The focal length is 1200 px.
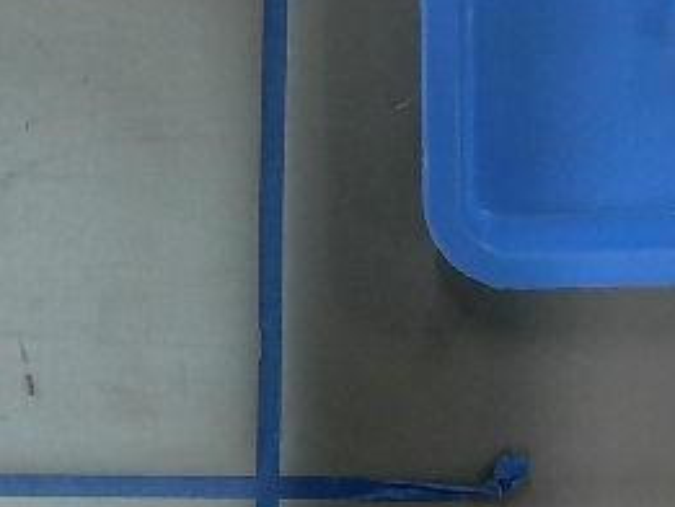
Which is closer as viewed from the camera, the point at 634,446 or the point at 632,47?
the point at 632,47

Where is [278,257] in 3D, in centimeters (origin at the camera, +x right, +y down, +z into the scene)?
(-2.5, 0.2, 50.3)

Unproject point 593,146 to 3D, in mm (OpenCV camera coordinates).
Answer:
(105, -45, 502)

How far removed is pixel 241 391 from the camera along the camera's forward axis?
0.51m

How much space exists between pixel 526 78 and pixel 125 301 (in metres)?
0.19

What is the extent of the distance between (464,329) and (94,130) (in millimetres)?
176

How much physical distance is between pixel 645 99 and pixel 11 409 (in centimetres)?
29.6

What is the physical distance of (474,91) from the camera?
0.49m

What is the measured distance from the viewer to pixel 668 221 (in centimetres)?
50.6

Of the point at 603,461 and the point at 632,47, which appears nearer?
the point at 632,47

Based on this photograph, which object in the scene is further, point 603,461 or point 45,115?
point 603,461

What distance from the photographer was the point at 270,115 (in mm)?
492

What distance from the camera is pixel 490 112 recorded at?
1.627 ft

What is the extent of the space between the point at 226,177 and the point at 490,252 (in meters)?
0.11

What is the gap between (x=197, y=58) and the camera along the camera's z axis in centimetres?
48.5

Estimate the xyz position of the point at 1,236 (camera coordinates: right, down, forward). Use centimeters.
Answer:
(-14.1, -0.7, 49.4)

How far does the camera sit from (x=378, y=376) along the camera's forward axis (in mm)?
516

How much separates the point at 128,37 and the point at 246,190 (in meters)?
0.08

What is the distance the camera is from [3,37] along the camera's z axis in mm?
479

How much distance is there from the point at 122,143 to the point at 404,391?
0.522 feet

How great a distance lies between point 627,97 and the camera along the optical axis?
1.636 ft
